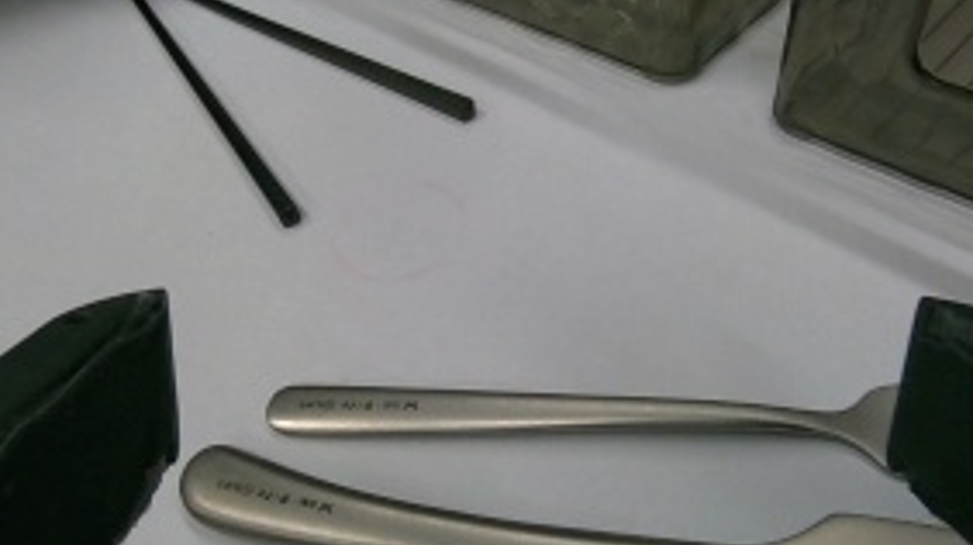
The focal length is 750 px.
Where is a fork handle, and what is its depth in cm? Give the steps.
Position in the image: (312, 408)
Endpoints: (267, 410), (816, 410)
Size in the image = 816 − 267 = 549 px
Physical size ≈ 12.4 cm
Depth = focal length × physical size ÷ size in the image = 750 × 12.4 ÷ 549 = 16.9 cm
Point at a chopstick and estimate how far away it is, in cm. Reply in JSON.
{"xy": [263, 181], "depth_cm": 23.9}
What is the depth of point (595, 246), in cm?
20.3
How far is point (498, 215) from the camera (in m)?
0.216
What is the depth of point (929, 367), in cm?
7.9
